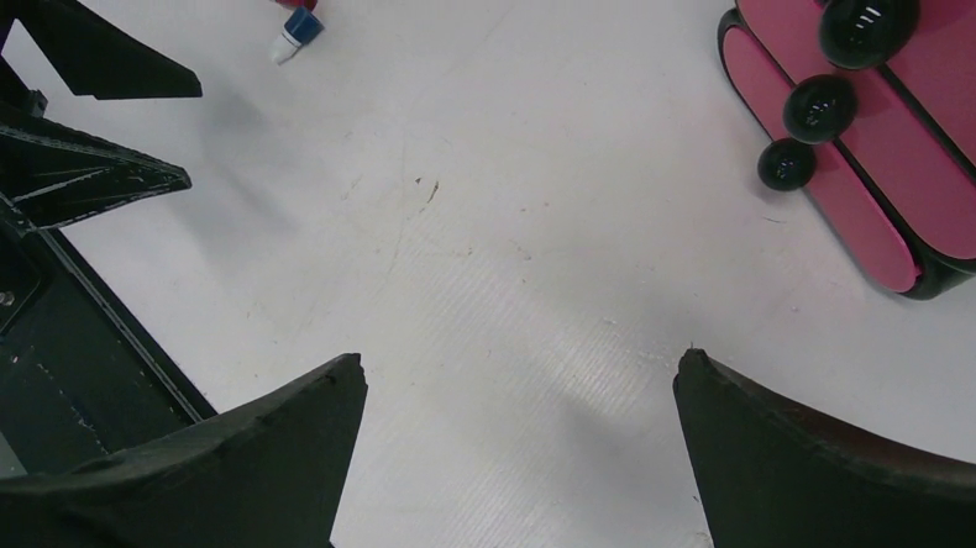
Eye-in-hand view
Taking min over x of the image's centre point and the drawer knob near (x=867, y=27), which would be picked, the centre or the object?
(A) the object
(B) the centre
(B) the centre
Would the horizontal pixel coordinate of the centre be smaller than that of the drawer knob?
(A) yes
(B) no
(A) yes
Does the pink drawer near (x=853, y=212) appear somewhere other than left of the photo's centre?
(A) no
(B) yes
(B) yes
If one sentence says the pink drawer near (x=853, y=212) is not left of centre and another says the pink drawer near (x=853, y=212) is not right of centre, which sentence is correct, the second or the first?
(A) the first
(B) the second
(A) the first
